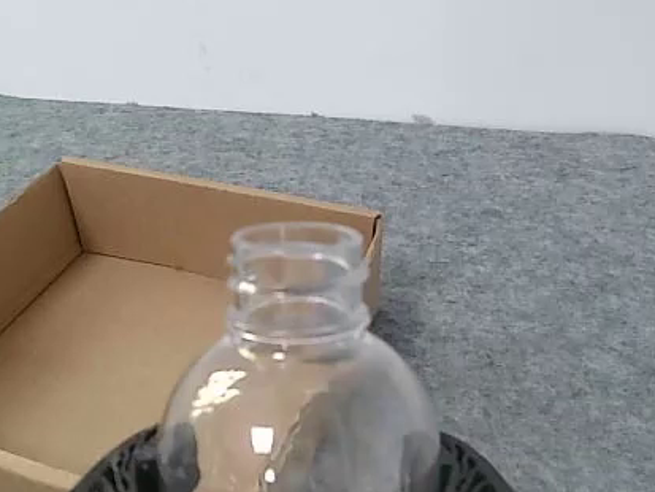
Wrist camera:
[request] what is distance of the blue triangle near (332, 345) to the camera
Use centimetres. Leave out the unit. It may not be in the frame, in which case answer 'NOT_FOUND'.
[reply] NOT_FOUND
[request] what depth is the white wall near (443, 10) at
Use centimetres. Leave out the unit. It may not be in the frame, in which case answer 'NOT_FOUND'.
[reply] 41
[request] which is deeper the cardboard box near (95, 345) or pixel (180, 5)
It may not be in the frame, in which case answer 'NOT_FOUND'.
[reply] pixel (180, 5)
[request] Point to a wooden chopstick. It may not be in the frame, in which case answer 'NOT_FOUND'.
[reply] NOT_FOUND
